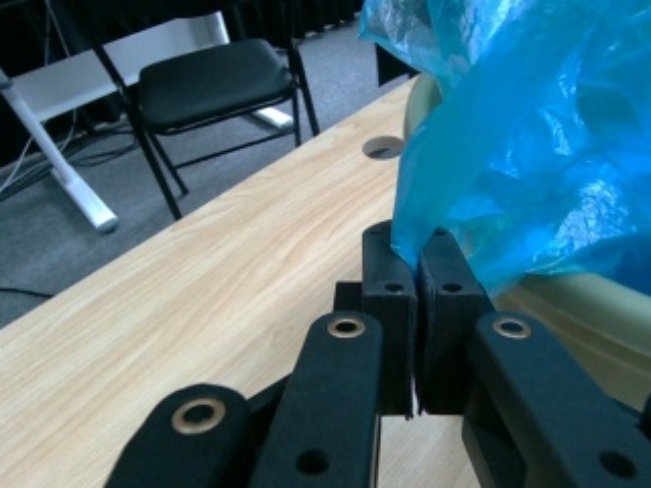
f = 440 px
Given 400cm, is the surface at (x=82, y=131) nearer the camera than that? yes
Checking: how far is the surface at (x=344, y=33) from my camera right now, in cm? 246.5cm
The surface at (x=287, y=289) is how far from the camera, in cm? 37.3cm
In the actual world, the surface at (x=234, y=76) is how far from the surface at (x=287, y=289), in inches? 36.4in
